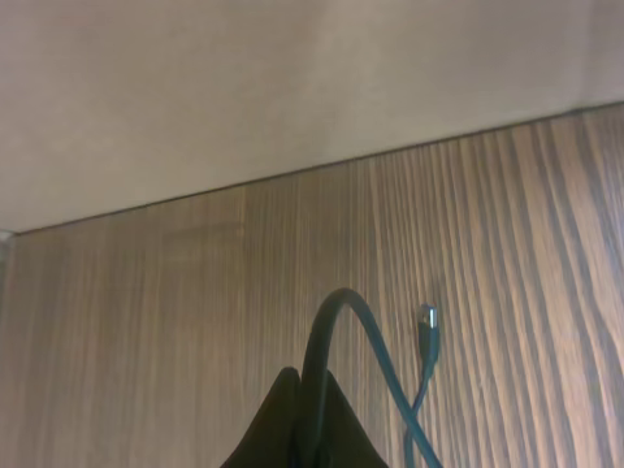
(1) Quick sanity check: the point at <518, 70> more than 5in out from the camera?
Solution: Yes
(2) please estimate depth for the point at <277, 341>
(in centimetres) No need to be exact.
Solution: The depth is 34cm.
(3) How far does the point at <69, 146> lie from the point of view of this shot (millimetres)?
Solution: Its depth is about 315mm.
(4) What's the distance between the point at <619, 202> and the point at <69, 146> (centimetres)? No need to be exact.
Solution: Roughly 38cm.
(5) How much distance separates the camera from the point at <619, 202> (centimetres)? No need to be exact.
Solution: 26cm.
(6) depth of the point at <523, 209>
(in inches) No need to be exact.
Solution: The point at <523, 209> sits about 11in away.
